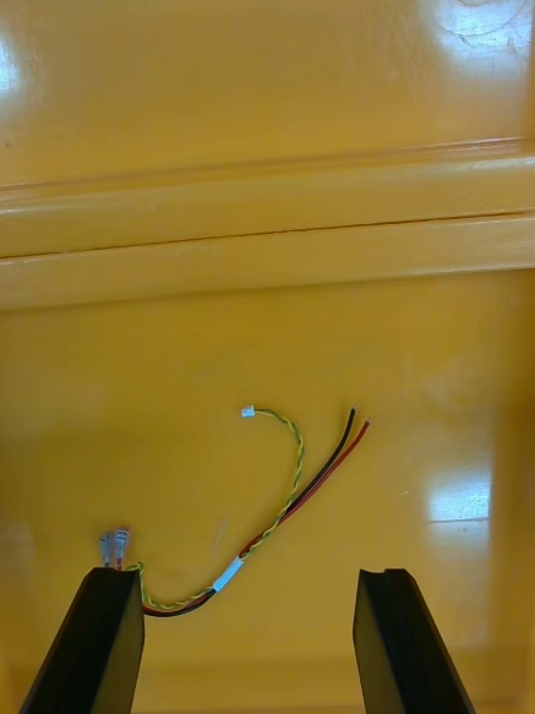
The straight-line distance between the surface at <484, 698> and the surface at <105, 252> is 33.3cm.
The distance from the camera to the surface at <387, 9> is 17.0cm.
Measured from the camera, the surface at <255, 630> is 27.2cm away.
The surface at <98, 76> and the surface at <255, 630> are 28.1cm apart.
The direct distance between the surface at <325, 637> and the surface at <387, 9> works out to 30.1cm.
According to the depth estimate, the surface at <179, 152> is 18.5cm from the camera.
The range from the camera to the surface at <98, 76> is 17.5cm.
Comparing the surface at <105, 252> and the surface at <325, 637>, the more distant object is the surface at <325, 637>.
